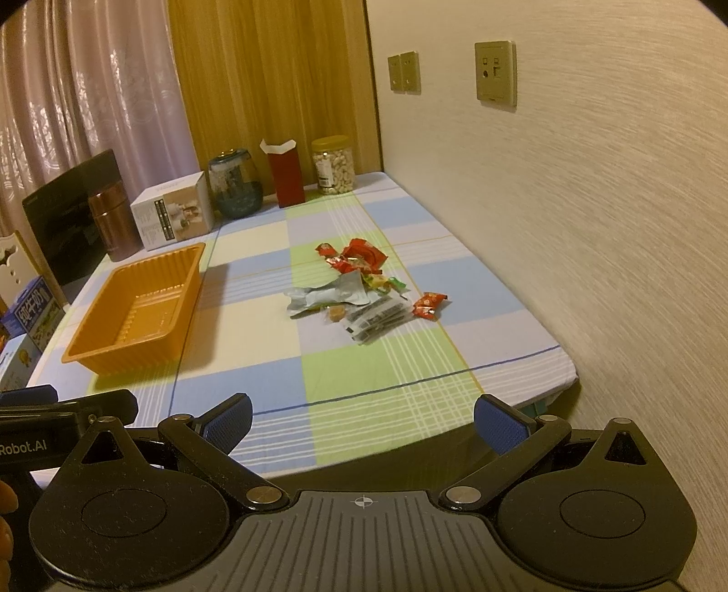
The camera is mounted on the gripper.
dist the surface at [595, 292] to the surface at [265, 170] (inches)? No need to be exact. 34in.
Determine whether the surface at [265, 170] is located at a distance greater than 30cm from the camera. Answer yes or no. Yes.
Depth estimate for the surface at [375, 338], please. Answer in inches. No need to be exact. 16in.
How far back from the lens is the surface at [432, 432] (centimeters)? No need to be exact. 30cm.
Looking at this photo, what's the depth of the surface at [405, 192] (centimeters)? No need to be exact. 79cm.
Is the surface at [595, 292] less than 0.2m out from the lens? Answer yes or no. No.
